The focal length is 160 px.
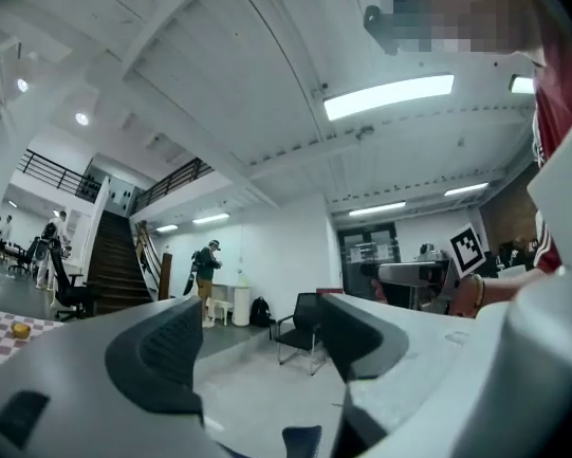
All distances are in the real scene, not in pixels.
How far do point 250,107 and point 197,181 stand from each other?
77.81 inches

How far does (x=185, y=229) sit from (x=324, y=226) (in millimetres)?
4062

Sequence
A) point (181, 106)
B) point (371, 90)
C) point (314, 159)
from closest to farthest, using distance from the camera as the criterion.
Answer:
point (371, 90) < point (181, 106) < point (314, 159)

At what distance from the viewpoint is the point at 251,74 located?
3.396 ft

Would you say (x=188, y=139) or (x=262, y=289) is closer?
(x=188, y=139)

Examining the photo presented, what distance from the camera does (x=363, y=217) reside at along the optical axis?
439.7cm

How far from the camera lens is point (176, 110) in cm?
117.9

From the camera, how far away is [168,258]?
2686 mm

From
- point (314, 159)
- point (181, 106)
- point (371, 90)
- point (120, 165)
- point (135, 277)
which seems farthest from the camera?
point (120, 165)

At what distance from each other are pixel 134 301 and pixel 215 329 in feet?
5.689

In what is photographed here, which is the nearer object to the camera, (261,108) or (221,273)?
(261,108)

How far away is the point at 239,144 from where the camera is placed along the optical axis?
1.871m

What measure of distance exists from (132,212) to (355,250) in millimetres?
7701

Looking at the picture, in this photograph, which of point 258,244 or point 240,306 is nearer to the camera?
point 240,306

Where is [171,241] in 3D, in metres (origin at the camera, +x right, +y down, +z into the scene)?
(-3.753, 0.470, 4.470)

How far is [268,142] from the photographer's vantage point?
6.137 ft

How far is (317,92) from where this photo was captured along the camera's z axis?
49.24 inches

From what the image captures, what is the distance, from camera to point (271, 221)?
3.367 m

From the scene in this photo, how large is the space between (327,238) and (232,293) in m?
2.053

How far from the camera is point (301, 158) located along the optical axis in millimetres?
1967

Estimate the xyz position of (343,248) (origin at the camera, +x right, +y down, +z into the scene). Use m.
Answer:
(1.795, 0.604, 4.945)

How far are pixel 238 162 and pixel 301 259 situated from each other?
1991mm

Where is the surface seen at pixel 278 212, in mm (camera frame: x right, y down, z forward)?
(-154, -358, 3360)
